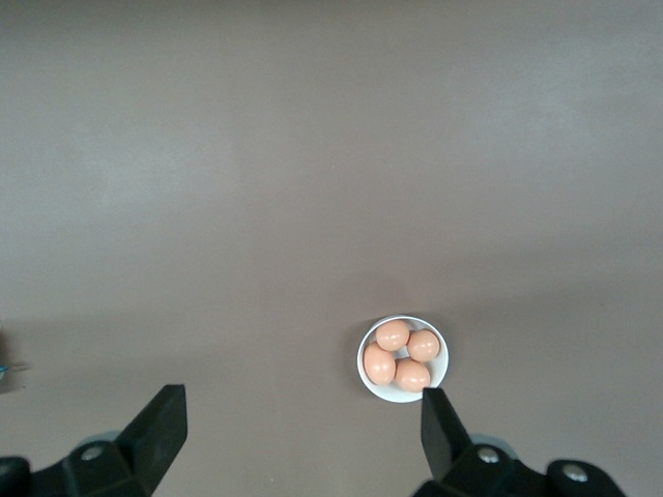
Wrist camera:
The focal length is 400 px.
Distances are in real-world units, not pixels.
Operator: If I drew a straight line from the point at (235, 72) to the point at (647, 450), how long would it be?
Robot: 782 millimetres
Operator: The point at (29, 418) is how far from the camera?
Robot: 585 millimetres
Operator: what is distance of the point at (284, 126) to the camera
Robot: 521 millimetres
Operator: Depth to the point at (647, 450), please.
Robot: 577 millimetres
